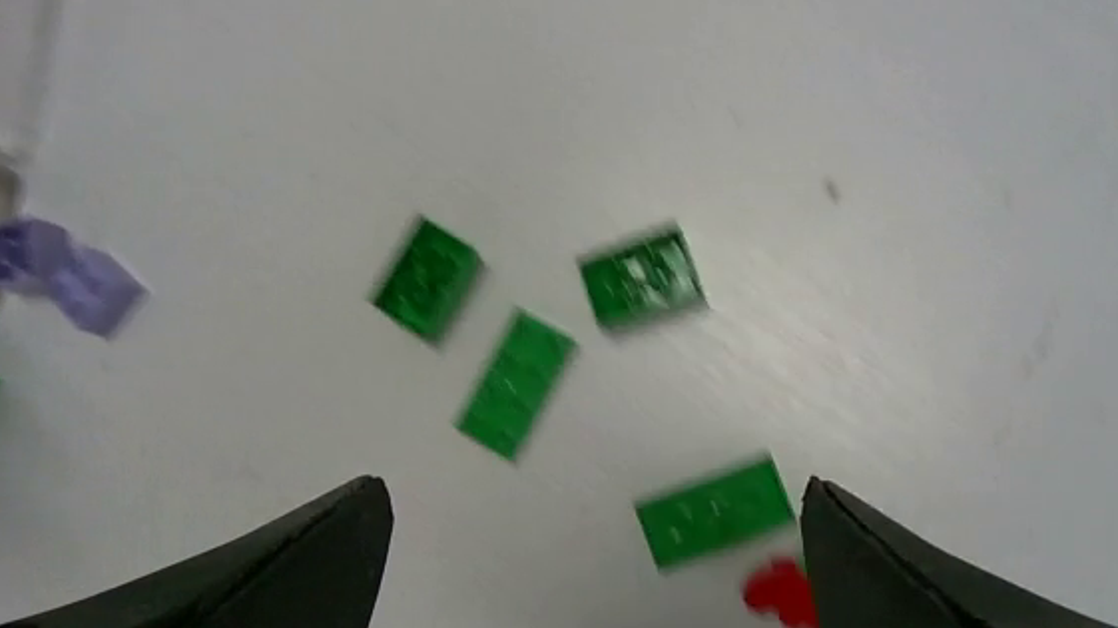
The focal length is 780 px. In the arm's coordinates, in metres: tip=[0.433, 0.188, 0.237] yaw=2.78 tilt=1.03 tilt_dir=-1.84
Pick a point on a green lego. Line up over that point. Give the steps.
Green lego: pixel (736, 505)
Spot straight below the gripper: (688, 509)
Error right in the image ≈ 0.022 m
Error up in the image ≈ 0.002 m
Image right, in the arm's axes = (cos(yaw), sin(yaw)) = (cos(2.78), sin(2.78)) = (-0.935, 0.354)
Image up, in the arm's axes = (-sin(yaw), cos(yaw)) = (-0.354, -0.935)
Move = error right × image right + error up × image up = 0.022 × (-0.935, 0.354) + 0.002 × (-0.354, -0.935) = (-0.021, 0.006) m
Target = tip + move = (0.433, 0.188) + (-0.021, 0.006) = (0.412, 0.194) m
Distance to move = √((-0.021)² + 0.006²) = 0.022 m
Lined up to begin with (within 0.02 m)? 0.022 ≥ 0.02, so no
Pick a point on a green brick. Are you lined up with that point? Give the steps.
Green brick: pixel (425, 288)
Spot straight below the gripper: (688, 509)
Error right in the image ≈ -0.125 m
Error up in the image ≈ 0.104 m
Image right, in the arm's axes = (cos(yaw), sin(yaw)) = (cos(2.78), sin(2.78)) = (-0.935, 0.354)
Image up, in the arm's axes = (-sin(yaw), cos(yaw)) = (-0.354, -0.935)
Move = error right × image right + error up × image up = -0.125 × (-0.935, 0.354) + 0.104 × (-0.354, -0.935) = (0.080, -0.141) m
Target = tip + move = (0.433, 0.188) + (0.080, -0.141) = (0.513, 0.047) m
Distance to move = √(0.080² + (-0.141)²) = 0.162 m
Lined up (within 0.02 m)? 0.162 ≥ 0.02, so no
